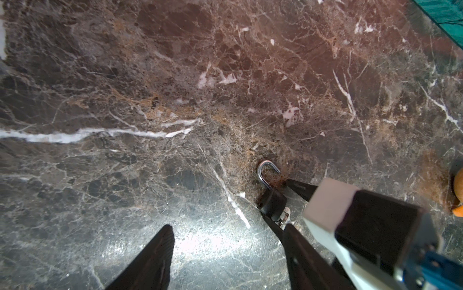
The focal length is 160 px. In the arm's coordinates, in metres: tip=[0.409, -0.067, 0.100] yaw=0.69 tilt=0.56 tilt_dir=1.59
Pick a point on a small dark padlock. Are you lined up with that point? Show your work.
Small dark padlock: pixel (272, 203)
Where the gripper would land: (196, 188)
Offset right in the picture ~ 0.088 m
Offset up in the picture ~ -0.024 m
Picture right, in the arm's axes = (cos(yaw), sin(yaw)) = (cos(0.69), sin(0.69)) = (0.771, 0.637)
Picture up, in the arm's axes = (-sin(yaw), cos(yaw)) = (-0.637, 0.771)
Move = offset right * picture right + offset up * picture up = 0.088 * (0.771, 0.637) + (-0.024) * (-0.637, 0.771) = (0.083, 0.038) m
Target = tip + move = (0.409, -0.067) + (0.083, 0.038) = (0.492, -0.029) m
Length of the move = sqrt(0.083**2 + 0.038**2) = 0.091 m
Lined up (within 0.02 m)? 0.091 >= 0.02, so no
